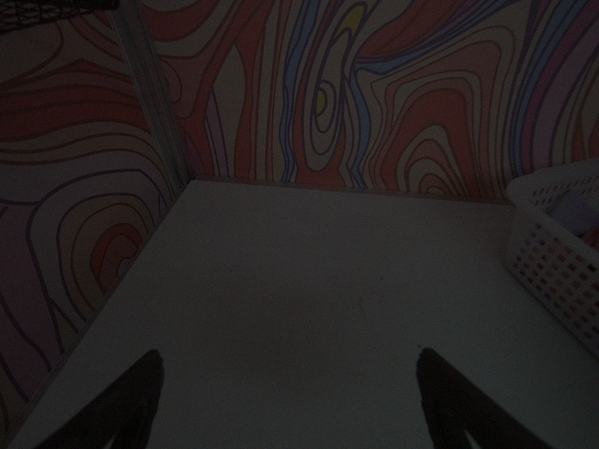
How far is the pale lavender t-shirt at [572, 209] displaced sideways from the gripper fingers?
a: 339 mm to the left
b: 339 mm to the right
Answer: b
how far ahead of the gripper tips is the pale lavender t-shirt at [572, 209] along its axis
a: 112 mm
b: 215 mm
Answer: b
